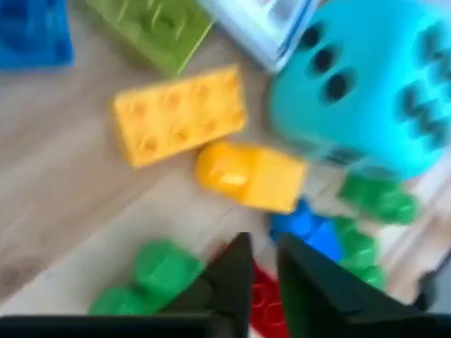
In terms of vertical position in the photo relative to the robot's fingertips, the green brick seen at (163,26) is further up.
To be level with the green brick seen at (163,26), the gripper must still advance 6.2 centimetres.
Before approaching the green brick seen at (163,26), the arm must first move 4.2 centimetres to the left and 7.2 centimetres up.
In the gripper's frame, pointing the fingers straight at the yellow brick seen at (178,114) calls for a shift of 3.8 centimetres to the left and 3.5 centimetres up.
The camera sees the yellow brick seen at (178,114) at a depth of 15.6 centimetres.
